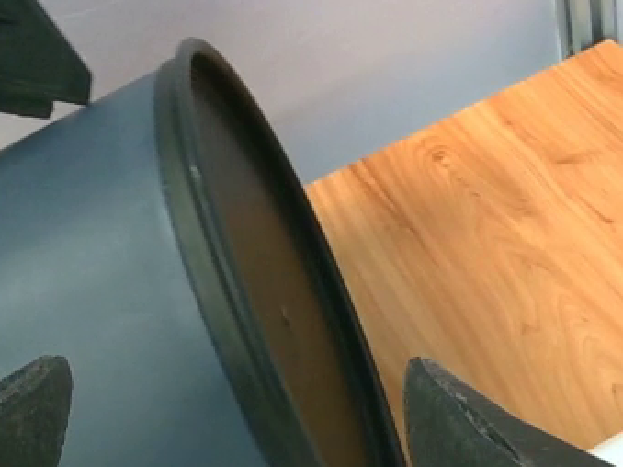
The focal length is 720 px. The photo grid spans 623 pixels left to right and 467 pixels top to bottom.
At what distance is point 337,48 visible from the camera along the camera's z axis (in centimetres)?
53.1

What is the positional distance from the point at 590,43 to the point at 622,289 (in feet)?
0.813

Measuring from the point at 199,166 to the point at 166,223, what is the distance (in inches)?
0.77

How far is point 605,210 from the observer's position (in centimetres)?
43.5

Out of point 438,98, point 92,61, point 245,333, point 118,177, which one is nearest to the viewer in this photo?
point 245,333

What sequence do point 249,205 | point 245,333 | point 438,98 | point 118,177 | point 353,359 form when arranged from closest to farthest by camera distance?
point 245,333, point 118,177, point 249,205, point 353,359, point 438,98

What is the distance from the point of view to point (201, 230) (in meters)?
0.197

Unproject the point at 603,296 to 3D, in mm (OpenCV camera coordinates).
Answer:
(158, 35, 395)

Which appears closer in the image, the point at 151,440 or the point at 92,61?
the point at 151,440

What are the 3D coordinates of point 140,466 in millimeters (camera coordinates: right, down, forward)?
(-48, 65, 195)

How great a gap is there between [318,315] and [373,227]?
6.45 inches

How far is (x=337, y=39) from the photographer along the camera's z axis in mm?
527

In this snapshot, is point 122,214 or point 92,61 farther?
point 92,61

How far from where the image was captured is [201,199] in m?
0.201

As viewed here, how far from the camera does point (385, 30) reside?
0.534 metres

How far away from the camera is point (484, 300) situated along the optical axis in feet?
1.377

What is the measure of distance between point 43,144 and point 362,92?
351mm

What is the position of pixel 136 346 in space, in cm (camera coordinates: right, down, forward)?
(-4.9, 3.1, 19.5)

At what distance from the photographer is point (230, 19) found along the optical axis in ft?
1.625

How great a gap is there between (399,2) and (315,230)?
236mm

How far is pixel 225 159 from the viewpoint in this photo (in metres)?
0.285

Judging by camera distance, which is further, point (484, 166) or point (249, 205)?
point (484, 166)

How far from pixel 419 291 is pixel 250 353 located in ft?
0.864
